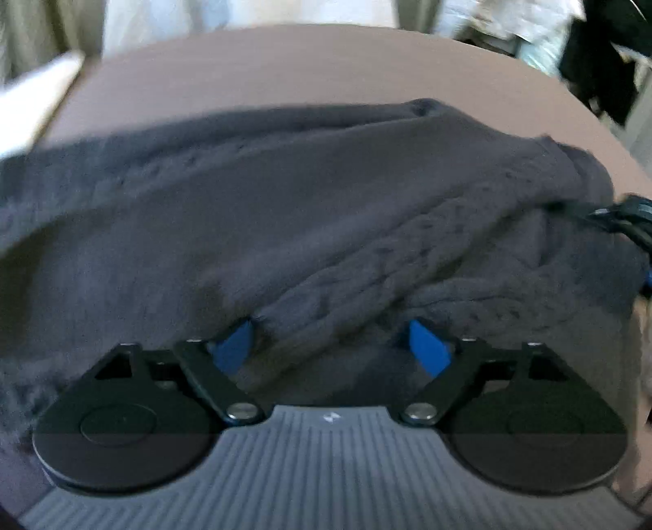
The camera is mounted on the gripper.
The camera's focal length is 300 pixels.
* **the surface at [372, 18] depth:** 0.63 meters
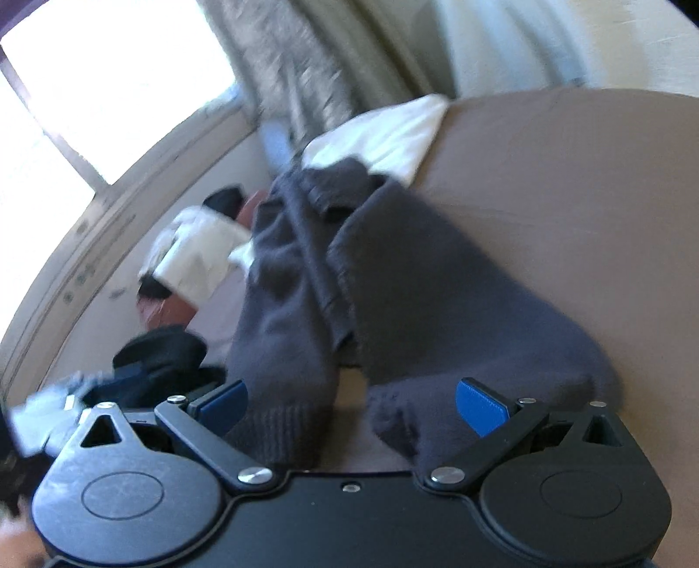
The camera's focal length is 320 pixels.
* **the surface at [221, 78] depth:** 0.86 meters
